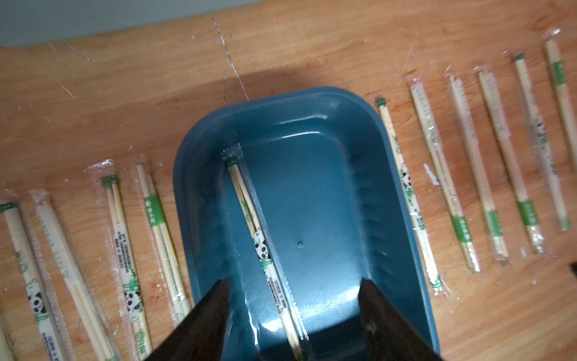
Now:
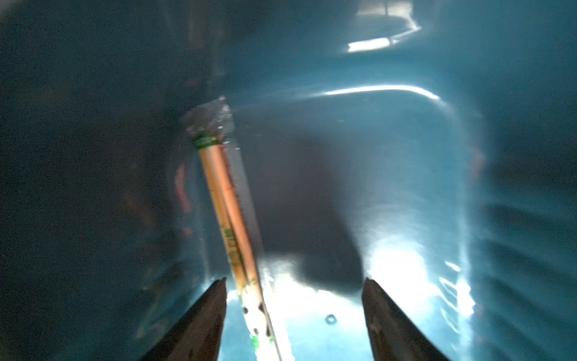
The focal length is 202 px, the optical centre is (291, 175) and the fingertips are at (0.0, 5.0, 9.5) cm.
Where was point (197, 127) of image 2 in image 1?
[227, 156]
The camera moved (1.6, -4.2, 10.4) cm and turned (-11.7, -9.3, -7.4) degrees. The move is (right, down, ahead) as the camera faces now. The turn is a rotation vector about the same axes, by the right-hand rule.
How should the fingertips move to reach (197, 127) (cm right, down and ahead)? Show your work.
Same point in image 1: (227, 156)
Lens distortion: small
Without the rotation = (227, 156) rotated by (11.7, 9.3, 7.4) degrees = (265, 108)
Shift in x = 265 − 197 = 68 px
Pixels from centre = 265 − 291 = -26 px
Depth = (focal length × move right − pixels from centre × move ahead) ÷ shift = (202 × 1.6 − (-26) × 10.4) ÷ 68 = (323.2 − (-270.4)) ÷ 68 = 593.6 ÷ 68 = 8.7 cm
Right of the camera ≈ -4.1 cm
Down from the camera ≈ -1.9 cm
Offset = (right, down, depth) − fingertips = (-4.1, -1.9, 8.7) − (0.0, 5.0, 9.5) = (-4.1, -6.9, -0.8) cm
Is that point where the fingertips would close? no
